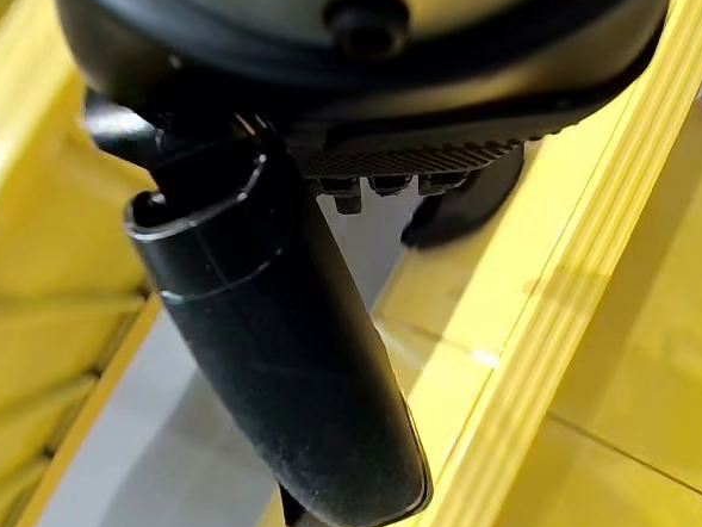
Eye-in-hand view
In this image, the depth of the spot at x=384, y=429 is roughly 7.6 cm.
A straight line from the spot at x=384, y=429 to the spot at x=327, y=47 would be 7.1 cm long.
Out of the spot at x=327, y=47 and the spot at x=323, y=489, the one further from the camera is the spot at x=323, y=489.
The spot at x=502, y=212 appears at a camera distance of 38.4 cm.
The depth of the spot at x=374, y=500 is 8.1 cm.
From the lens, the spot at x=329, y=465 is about 7.4 cm away.
